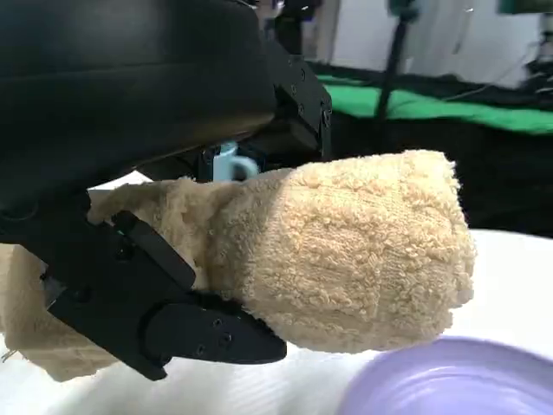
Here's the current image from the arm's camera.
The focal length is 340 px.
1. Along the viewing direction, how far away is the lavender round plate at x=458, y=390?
20.3 centimeters
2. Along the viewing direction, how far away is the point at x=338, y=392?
20.6 centimeters
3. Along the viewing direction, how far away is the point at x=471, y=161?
63.7 centimeters
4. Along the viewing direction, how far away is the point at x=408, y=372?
20.5 centimeters
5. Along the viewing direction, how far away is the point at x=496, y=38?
161.3 centimeters
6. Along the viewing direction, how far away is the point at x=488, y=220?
65.5 centimeters
